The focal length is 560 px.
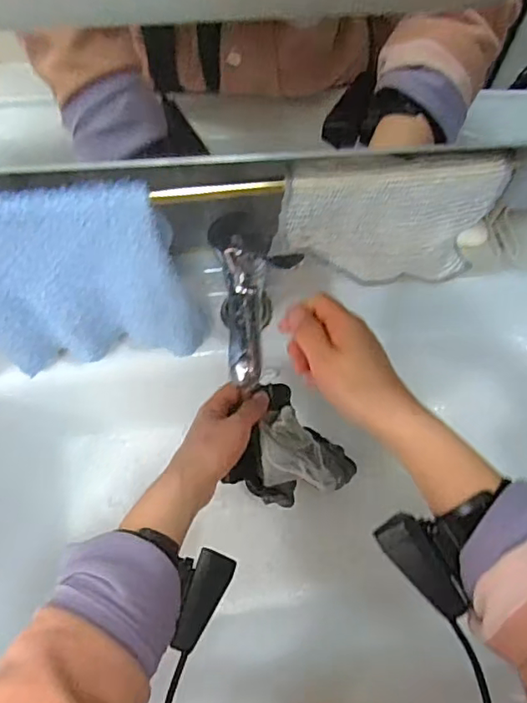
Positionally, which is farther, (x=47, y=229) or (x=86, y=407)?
(x=86, y=407)

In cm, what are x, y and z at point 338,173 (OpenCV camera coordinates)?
(4.4, -10.4, 32.5)

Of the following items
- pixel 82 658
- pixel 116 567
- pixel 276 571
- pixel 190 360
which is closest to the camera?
pixel 82 658

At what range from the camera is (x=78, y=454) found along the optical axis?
67.3cm

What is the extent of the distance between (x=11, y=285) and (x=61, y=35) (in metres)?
0.21

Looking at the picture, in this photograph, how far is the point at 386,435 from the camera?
0.39 meters

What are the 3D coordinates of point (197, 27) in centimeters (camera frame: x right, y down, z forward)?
(-7.0, -34.4, 59.3)

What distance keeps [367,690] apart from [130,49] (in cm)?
63.6

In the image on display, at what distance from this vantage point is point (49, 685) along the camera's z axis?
300 mm

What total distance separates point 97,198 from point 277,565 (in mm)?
499

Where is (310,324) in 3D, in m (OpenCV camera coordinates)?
(0.036, -0.021, 0.427)

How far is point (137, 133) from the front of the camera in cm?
49.1

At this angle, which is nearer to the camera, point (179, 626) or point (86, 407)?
point (179, 626)

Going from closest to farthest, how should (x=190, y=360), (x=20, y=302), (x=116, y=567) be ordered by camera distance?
1. (x=116, y=567)
2. (x=20, y=302)
3. (x=190, y=360)

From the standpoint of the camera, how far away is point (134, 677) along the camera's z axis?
342 millimetres

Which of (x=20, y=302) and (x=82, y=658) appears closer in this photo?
(x=82, y=658)

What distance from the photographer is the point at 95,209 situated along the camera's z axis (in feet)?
1.05

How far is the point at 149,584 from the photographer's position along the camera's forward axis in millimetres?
370

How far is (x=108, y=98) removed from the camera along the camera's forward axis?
0.48 m

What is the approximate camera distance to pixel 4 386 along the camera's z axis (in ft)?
2.03

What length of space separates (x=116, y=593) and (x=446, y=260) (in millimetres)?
317

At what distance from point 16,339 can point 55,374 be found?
0.624 ft

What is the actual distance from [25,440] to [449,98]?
0.55 m
